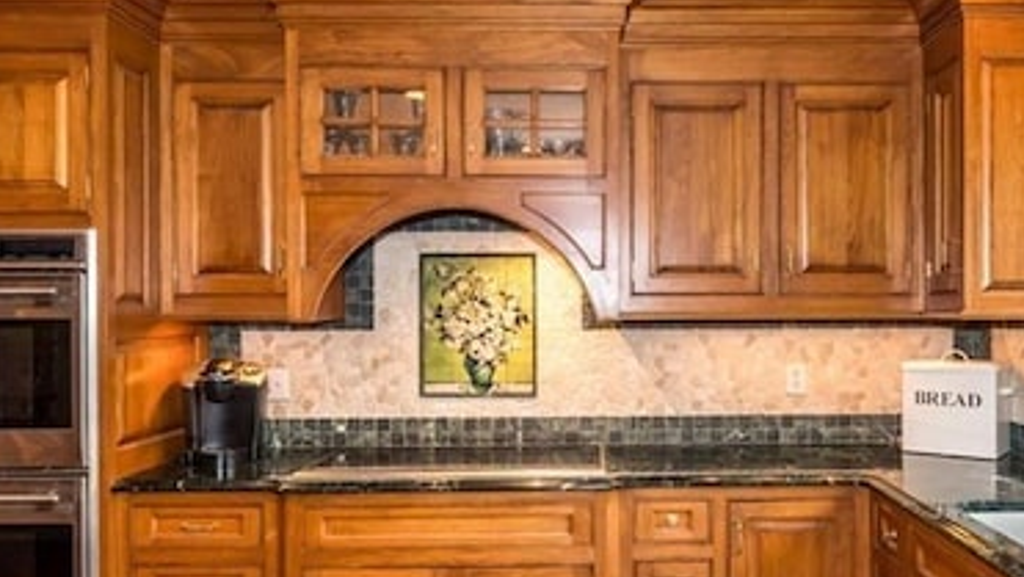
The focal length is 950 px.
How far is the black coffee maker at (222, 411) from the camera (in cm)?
310.7
